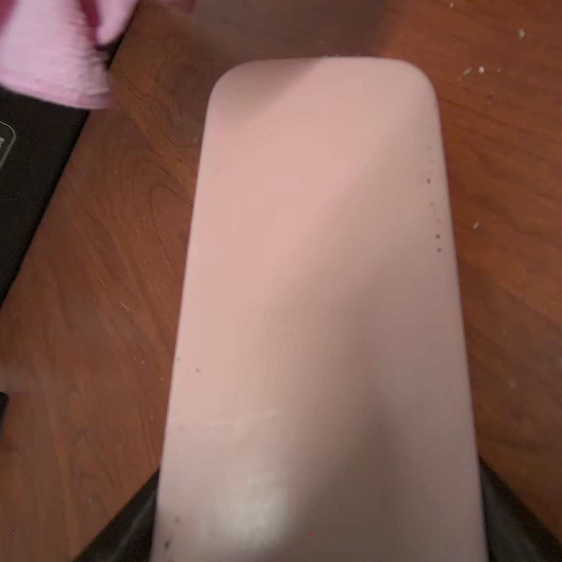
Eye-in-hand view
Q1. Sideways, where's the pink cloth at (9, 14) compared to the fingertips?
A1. left: 4.0 inches

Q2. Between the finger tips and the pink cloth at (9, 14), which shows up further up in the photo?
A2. the pink cloth at (9, 14)

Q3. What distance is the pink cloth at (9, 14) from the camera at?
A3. 4.3 inches

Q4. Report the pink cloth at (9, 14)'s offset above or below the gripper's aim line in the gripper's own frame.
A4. up: 4.1 inches

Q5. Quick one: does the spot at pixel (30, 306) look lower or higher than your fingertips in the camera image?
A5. higher

